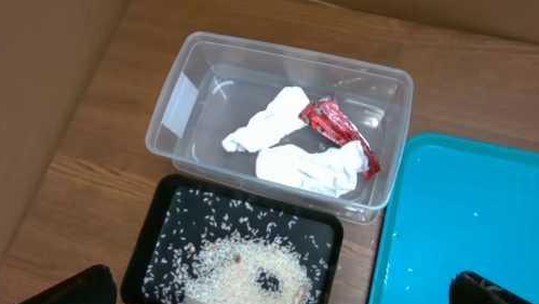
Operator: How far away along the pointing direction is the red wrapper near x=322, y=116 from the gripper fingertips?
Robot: 16.3 in
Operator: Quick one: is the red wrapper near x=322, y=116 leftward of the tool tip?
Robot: nope
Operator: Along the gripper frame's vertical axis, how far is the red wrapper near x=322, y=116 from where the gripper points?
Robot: 3.7 in down
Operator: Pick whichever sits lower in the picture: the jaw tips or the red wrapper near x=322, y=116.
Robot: the jaw tips
